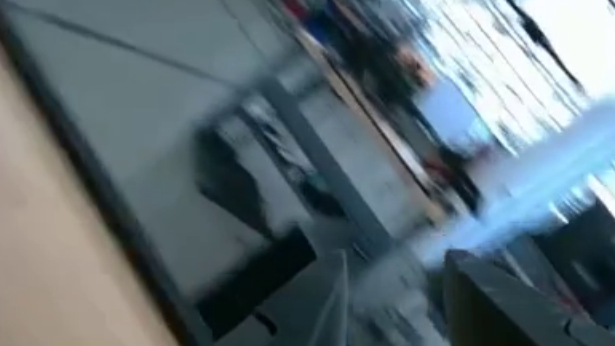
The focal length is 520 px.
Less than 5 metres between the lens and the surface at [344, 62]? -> Yes.
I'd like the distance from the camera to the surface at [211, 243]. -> 2.29 metres.
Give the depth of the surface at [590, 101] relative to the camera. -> 2.65 metres.
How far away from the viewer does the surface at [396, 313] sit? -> 2.87 metres.
